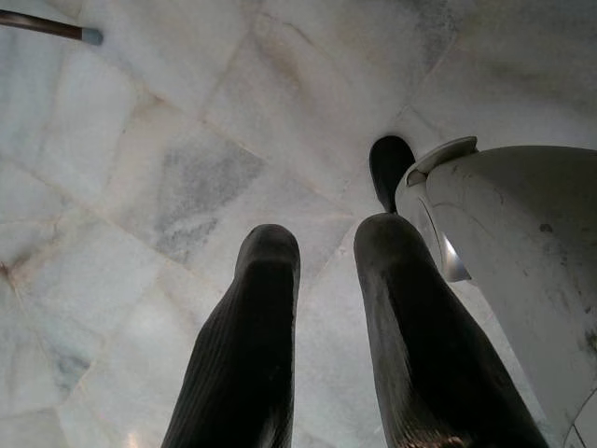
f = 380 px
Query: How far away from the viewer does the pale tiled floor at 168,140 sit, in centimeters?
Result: Depth: 66.2cm.
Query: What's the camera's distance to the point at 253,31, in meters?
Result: 0.608m, roughly.
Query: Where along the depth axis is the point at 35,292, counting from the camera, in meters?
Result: 0.765m from the camera.
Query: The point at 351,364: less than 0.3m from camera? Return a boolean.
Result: False
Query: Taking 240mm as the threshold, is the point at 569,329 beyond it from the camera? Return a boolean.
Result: False
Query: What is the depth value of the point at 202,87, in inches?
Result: Roughly 25.1in from the viewpoint.
